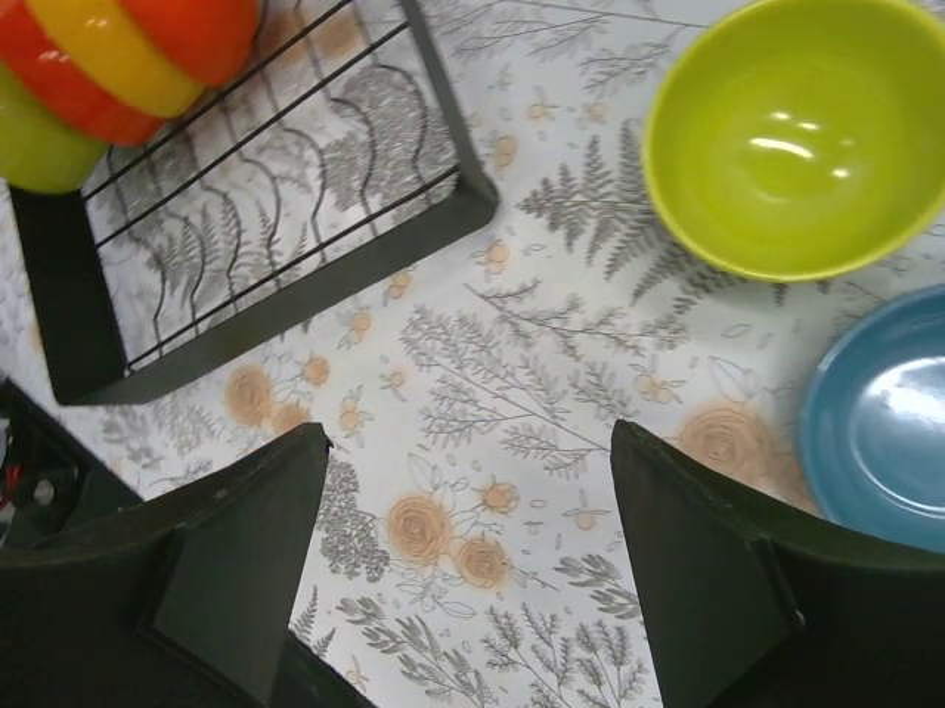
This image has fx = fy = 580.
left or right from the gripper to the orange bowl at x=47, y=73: left
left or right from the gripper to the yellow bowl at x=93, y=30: left
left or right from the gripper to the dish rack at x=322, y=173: left
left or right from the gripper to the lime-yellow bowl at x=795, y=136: right
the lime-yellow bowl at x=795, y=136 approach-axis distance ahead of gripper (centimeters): 15.1
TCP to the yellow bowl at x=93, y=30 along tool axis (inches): 9.7
